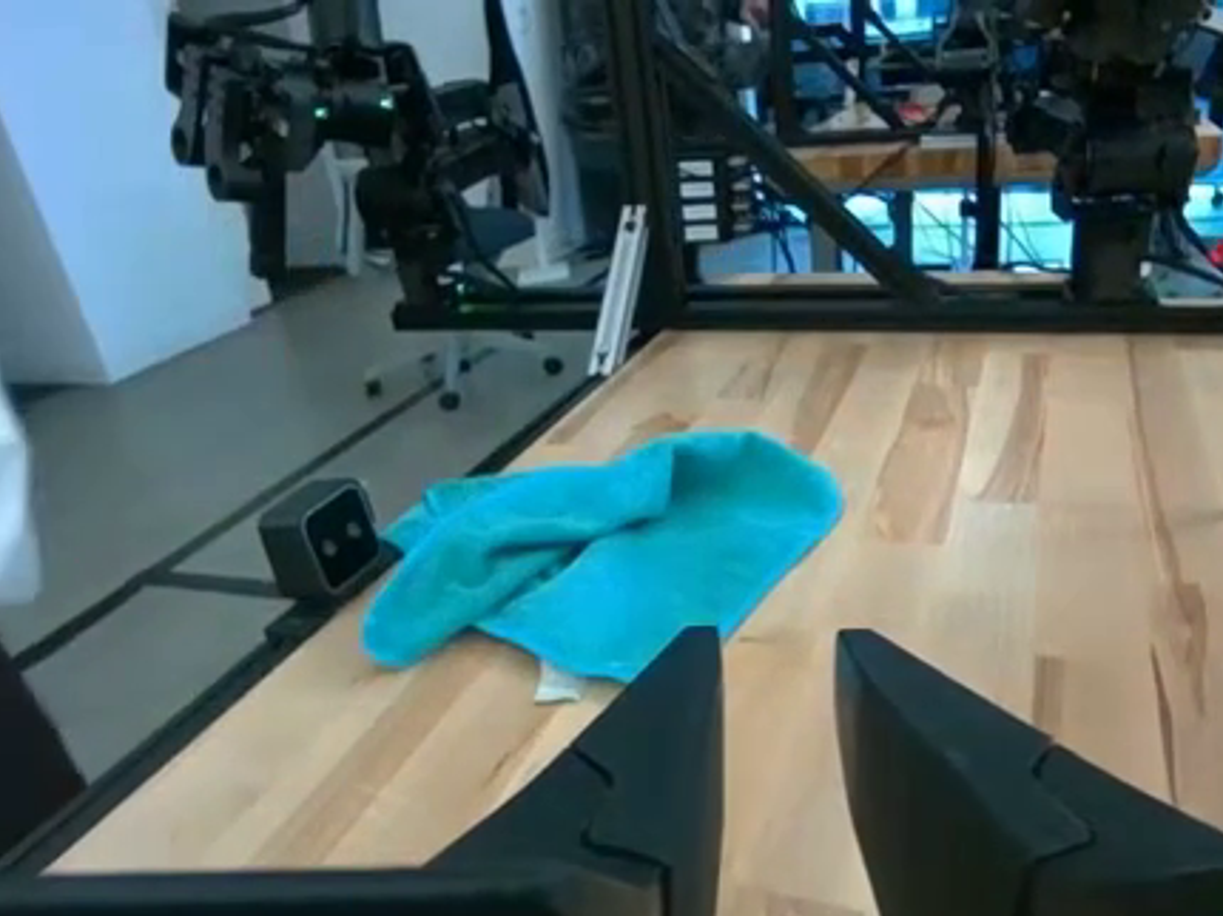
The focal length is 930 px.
(1) How about the small black box, does it exceed 10cm across?
Solution: no
(2) What depth does the camera see the small black box at?
Solution: 43.0cm
